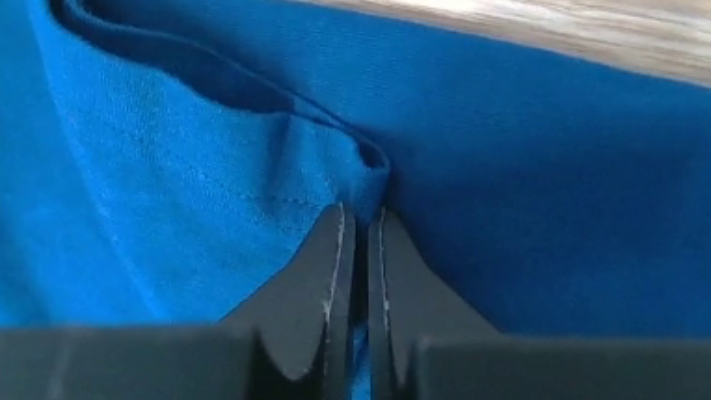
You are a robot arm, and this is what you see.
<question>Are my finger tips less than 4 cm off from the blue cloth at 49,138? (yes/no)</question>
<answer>no</answer>
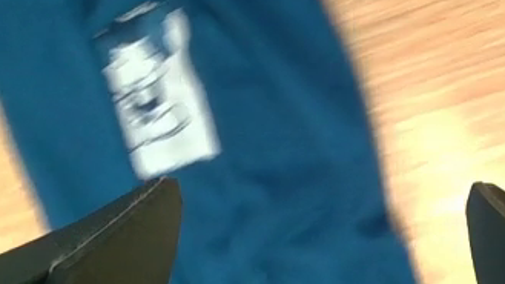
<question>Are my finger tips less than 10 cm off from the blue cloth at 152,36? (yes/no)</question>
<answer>no</answer>
